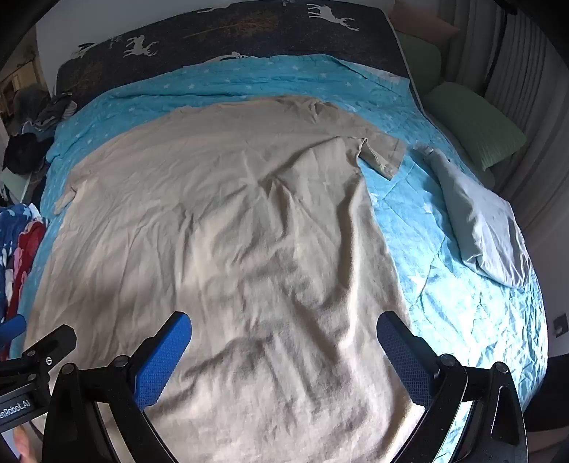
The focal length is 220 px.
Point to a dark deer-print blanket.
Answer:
(246, 31)

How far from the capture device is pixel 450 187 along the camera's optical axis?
28.6cm

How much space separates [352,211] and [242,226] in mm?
120

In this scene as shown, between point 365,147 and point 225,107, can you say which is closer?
point 365,147

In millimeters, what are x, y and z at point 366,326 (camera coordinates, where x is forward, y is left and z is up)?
(172, -71, -81)

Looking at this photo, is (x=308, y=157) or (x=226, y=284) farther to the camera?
(x=308, y=157)

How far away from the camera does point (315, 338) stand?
16.3 centimetres

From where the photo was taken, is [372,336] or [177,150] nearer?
[372,336]

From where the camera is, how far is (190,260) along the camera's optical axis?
202mm

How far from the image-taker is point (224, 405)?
4.88 inches

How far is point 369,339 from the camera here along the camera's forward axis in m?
0.165

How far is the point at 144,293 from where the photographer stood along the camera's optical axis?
0.173m

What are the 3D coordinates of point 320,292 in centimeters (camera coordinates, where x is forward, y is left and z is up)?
(18.7, -3.1, -5.2)

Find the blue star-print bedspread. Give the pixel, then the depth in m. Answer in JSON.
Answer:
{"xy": [447, 284], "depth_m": 0.202}

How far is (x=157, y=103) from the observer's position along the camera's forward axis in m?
0.609

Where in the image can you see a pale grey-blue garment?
[480,225]

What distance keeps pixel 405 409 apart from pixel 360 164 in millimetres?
311

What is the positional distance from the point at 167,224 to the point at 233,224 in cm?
7.8

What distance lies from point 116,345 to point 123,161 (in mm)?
321

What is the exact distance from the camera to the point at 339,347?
0.516 ft
